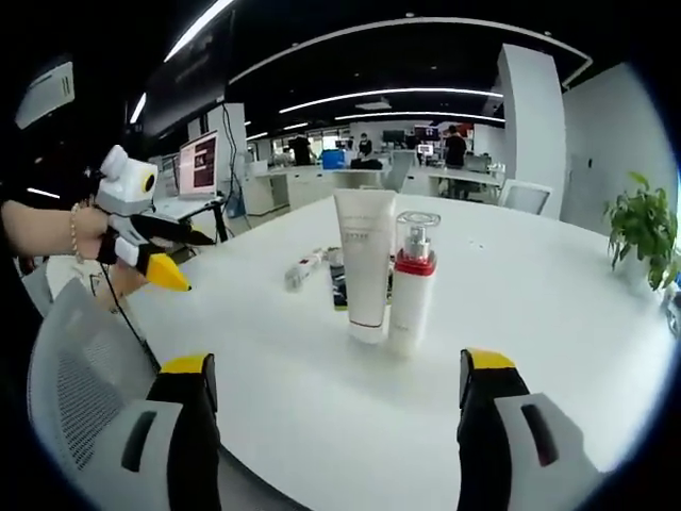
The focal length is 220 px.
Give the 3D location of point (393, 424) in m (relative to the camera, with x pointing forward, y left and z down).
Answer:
(0.169, -0.054, 0.162)

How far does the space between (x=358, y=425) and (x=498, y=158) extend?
663.4 cm

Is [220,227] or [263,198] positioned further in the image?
[263,198]

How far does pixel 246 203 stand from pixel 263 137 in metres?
2.546

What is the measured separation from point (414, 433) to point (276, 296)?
308mm

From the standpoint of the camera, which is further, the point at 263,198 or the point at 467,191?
the point at 263,198

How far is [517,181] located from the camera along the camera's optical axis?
2.656 ft

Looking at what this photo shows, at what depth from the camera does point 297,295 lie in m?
0.384

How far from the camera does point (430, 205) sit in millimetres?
889

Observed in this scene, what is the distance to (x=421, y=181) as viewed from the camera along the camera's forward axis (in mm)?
2194

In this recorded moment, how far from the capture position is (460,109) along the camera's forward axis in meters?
4.400

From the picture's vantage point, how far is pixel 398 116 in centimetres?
503.5

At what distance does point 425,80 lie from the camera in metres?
3.290

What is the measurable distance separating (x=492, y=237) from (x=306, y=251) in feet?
1.742

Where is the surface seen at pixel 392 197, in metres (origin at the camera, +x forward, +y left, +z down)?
(0.197, -0.050, -0.054)

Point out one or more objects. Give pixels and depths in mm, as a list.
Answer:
- red-collared pump bottle (412, 279): 196 mm
- white tube (364, 262): 227 mm

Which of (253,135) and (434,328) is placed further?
(253,135)

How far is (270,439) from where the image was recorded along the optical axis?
6.23 inches
